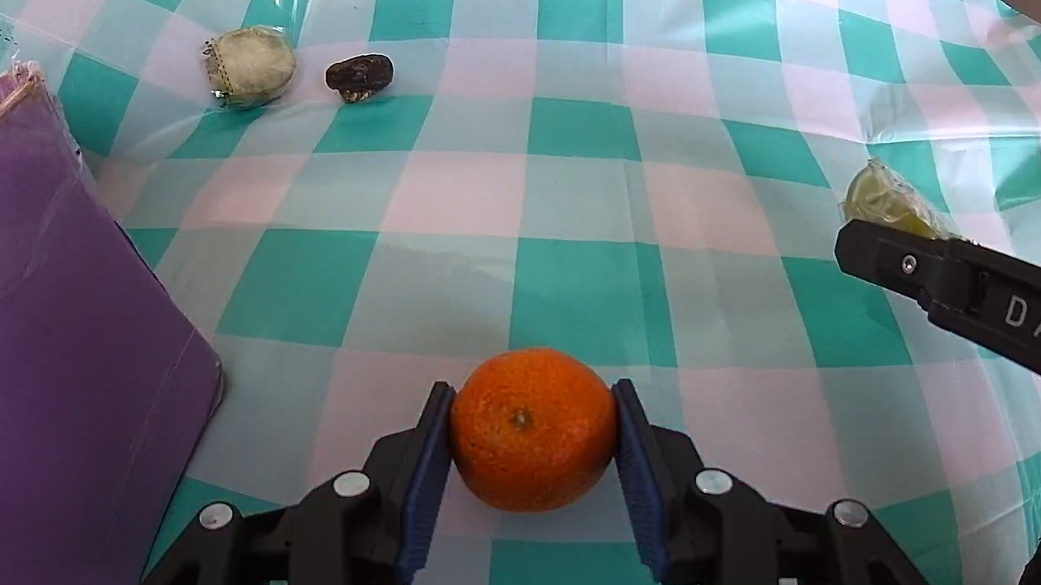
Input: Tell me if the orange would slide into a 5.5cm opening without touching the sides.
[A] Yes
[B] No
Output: A
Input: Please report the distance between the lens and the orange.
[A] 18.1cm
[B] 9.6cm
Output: B
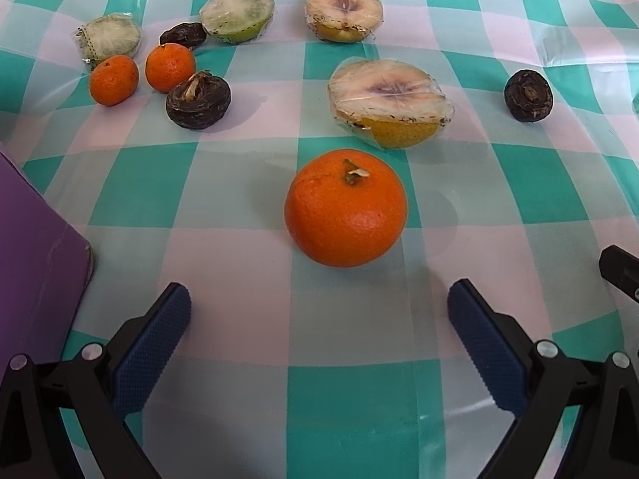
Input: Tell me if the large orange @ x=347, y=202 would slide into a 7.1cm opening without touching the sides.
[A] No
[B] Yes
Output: B
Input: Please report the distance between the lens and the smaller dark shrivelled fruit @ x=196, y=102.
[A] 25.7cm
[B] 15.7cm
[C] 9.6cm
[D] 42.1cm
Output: B
